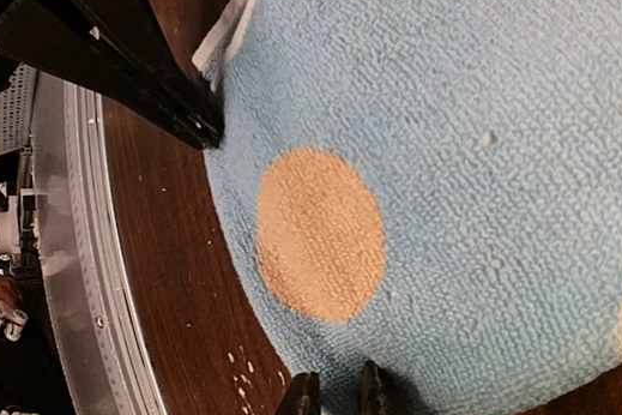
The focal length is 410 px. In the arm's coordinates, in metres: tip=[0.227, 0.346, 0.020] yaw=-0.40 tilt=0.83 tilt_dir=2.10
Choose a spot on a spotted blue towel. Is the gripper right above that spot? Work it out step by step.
Spotted blue towel: at (462, 169)
Going straight down, the gripper lands at: (346, 388)
Error right in the picture: about 0.033 m
Error up in the picture: about 0.054 m
Picture right, in the arm's axes = (cos(yaw), sin(yaw)) = (cos(-0.40), sin(-0.40)) = (0.921, -0.389)
Picture up, in the arm's axes = (-sin(yaw), cos(yaw)) = (0.389, 0.921)
Move = error right * picture right + error up * picture up = 0.033 * (0.921, -0.389) + 0.054 * (0.389, 0.921) = (0.051, 0.037) m
Goal = tip + move = (0.227, 0.346) + (0.051, 0.037) = (0.278, 0.383) m
Distance to move = sqrt(0.051^2 + 0.037^2) = 0.063 m
Lined up (within 0.02 m)? 0.063 >= 0.02, so no
